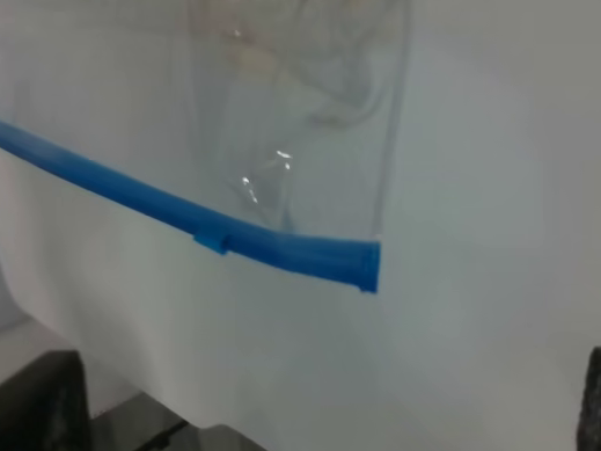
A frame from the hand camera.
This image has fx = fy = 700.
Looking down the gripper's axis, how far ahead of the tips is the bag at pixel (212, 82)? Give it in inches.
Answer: 10.3 in
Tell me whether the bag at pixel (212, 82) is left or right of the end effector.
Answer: Left
